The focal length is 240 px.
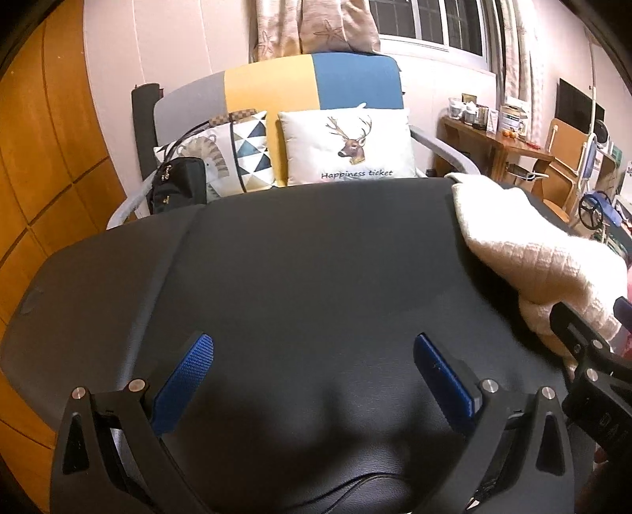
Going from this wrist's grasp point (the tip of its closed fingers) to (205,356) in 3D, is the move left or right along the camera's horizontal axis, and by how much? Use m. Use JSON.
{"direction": "left", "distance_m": 0.049}

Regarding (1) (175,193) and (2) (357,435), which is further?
(1) (175,193)

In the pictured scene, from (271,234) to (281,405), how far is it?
26.8 centimetres

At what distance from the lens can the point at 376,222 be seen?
0.39 metres

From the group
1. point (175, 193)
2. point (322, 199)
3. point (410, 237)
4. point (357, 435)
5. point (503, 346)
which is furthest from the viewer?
point (175, 193)

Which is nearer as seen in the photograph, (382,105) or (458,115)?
(382,105)

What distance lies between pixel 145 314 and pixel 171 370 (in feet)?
0.94

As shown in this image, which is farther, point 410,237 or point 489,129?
point 489,129

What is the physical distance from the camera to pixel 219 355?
24.3 cm

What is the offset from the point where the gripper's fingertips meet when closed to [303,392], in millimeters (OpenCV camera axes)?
(-7, 87, 78)

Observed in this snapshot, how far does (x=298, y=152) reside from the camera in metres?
0.83

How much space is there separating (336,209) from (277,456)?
381mm

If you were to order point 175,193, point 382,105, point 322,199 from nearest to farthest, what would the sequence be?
point 322,199 < point 175,193 < point 382,105

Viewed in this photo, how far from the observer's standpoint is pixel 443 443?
0.15 m

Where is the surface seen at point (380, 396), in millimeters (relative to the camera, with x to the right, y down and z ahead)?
(63, 123, 195)

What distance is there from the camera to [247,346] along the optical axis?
0.25m

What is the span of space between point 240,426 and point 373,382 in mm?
133

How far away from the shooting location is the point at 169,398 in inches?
2.58

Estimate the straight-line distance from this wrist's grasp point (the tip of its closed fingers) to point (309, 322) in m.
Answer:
0.14

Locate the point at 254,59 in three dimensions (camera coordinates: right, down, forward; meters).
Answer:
(-0.277, -0.983, 0.832)

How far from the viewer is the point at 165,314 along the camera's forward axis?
0.949 ft

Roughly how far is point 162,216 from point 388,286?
512mm

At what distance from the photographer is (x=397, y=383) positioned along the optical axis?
0.661ft

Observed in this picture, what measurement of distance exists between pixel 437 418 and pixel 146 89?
1.49 m

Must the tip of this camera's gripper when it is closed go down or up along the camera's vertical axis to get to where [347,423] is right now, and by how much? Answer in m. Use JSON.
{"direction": "down", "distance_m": 0.107}

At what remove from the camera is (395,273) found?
303 millimetres

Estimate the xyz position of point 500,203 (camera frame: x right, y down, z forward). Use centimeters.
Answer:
(38.5, -12.4, 37.4)
